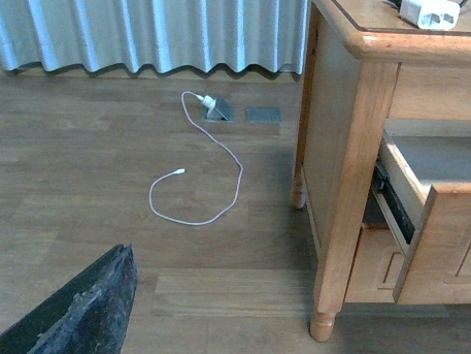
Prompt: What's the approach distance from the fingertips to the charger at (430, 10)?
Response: 32.4 centimeters.

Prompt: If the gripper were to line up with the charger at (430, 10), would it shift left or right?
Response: Right.

